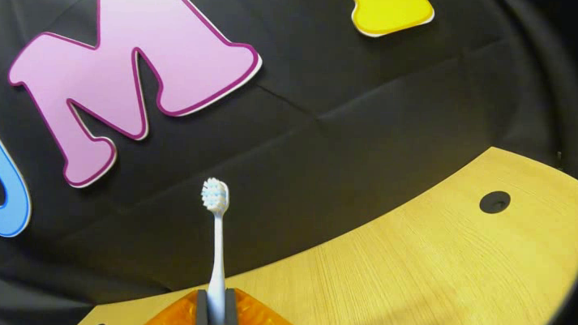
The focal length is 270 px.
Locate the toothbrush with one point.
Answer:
(217, 260)

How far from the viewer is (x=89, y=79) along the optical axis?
0.879 ft

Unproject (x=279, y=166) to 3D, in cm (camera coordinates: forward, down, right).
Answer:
(36.0, 0.6, -1.3)

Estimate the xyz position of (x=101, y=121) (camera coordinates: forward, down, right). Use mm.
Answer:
(291, -70, -255)

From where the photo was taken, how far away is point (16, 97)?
24.2cm

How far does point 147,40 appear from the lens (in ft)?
0.89

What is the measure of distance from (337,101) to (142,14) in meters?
0.29

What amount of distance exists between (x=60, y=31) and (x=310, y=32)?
14.76 inches

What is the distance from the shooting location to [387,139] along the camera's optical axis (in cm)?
36.9

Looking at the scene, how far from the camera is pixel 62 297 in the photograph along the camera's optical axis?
40.8 cm

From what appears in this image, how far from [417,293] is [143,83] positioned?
448mm

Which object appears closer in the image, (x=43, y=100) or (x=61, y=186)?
(x=43, y=100)

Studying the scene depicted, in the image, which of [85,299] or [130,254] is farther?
[85,299]

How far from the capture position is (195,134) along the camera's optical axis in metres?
0.32

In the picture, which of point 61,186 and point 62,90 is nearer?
point 62,90

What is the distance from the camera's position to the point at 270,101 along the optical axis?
324 mm

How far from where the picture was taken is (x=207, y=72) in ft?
0.98

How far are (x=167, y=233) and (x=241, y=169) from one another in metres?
0.18
